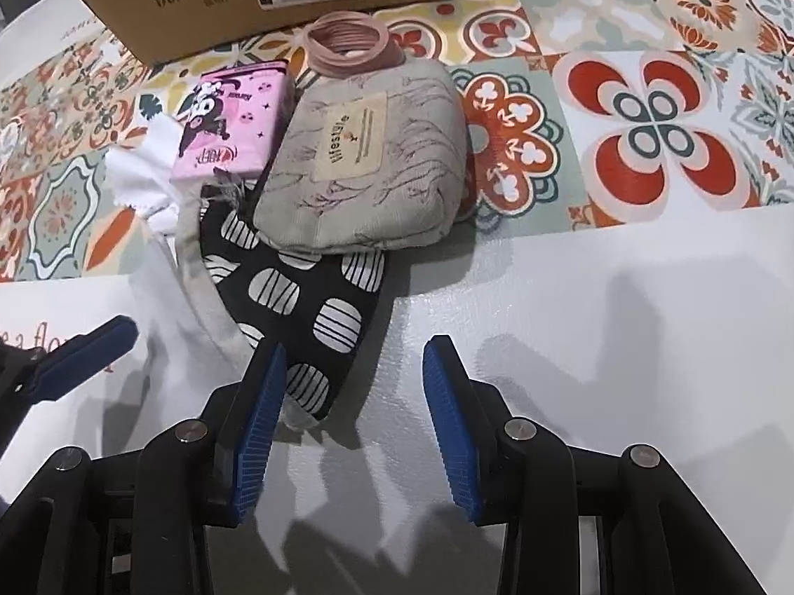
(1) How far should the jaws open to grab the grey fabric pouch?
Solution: roughly 74 millimetres
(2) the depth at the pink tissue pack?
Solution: The camera is 191 millimetres from the pink tissue pack.
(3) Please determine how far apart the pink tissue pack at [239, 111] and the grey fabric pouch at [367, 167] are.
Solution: Just about 78 millimetres.
